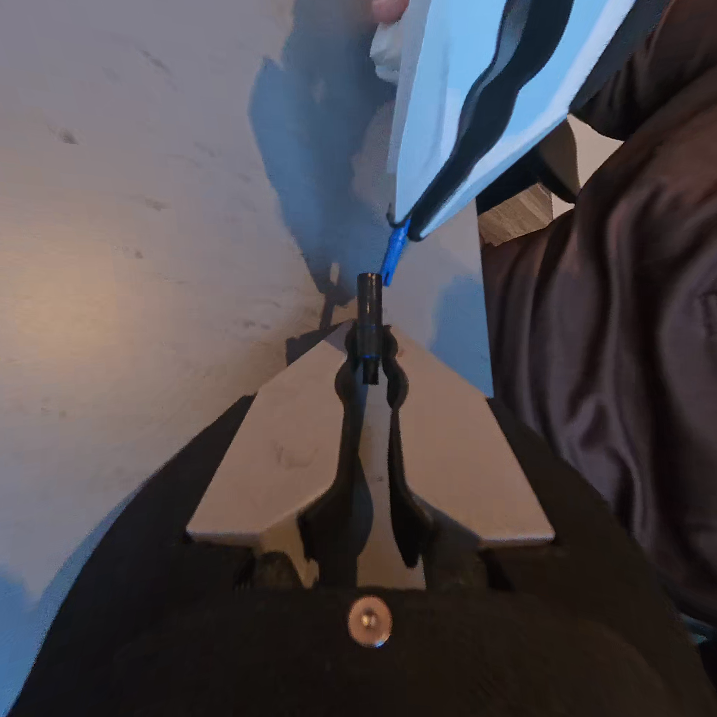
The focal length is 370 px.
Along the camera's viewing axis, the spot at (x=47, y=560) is 9 cm out.
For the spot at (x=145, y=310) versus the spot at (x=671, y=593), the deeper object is the spot at (x=671, y=593).
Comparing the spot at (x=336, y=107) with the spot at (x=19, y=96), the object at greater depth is the spot at (x=336, y=107).
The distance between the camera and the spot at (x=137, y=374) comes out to 10 cm.
